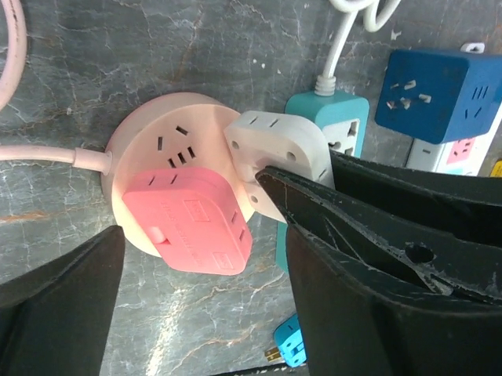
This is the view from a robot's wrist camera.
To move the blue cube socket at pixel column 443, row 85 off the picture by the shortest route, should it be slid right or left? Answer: Right.
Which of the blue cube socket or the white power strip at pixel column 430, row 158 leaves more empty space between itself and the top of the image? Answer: The white power strip.
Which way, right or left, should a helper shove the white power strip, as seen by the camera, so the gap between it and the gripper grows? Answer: Right.
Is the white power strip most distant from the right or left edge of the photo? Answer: Left.
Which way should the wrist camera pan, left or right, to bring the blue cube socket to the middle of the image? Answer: Right.
